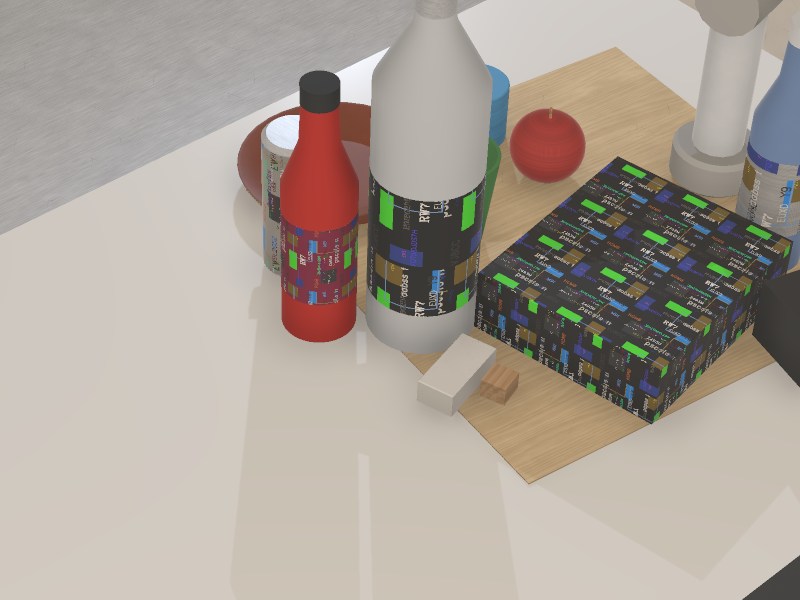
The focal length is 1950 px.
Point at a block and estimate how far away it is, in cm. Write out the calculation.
Pixel: (499, 383)
Edges: (492, 400), (506, 367)
Apparent size = √((506 − 492)² + (400 − 367)²) = 36 px
Actual size ≈ 2.8 cm
Depth = focal length × actual size / apparent size = 1950 × 2.8 / 36 = 151.7 cm
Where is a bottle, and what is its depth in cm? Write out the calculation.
Pixel: (319, 220)
Edges: (280, 206), (358, 206)
Apparent size = 358 − 280 = 78 px
Actual size ≈ 5.9 cm
Depth = focal length × actual size / apparent size = 1950 × 5.9 / 78 = 147.5 cm
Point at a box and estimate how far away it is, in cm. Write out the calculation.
Pixel: (630, 287)
Edges: (533, 228), (735, 340)
Apparent size = √((735 − 533)² + (340 − 228)²) = 231 px
Actual size ≈ 18.3 cm
Depth = focal length × actual size / apparent size = 1950 × 18.3 / 231 = 154.5 cm
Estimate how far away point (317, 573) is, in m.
1.372
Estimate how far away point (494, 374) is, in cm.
150.0
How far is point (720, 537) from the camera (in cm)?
140.9
